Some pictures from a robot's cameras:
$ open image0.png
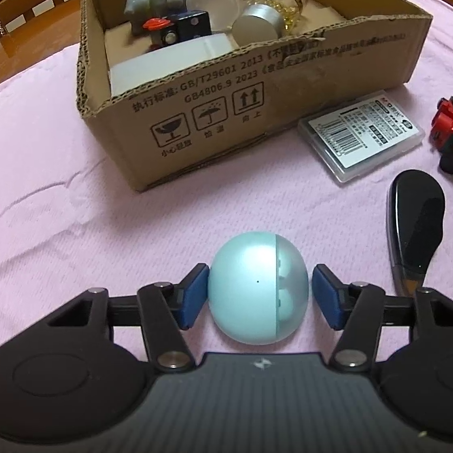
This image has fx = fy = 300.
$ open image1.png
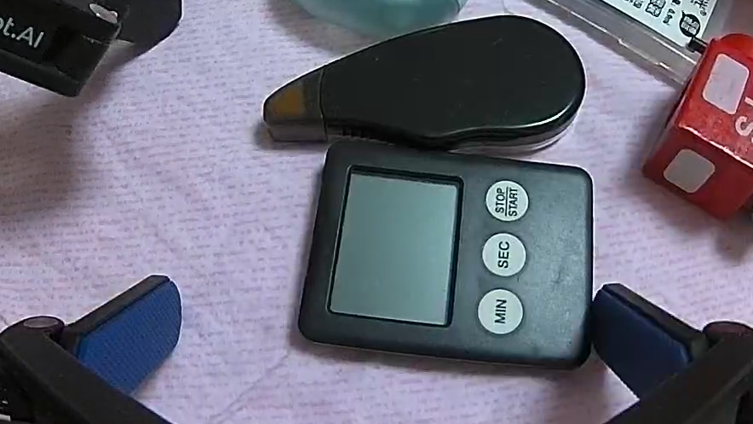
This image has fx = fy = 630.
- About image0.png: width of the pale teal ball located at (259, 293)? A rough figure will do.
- approx. 5 cm
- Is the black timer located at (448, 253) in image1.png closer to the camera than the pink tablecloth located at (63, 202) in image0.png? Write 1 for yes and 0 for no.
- 1
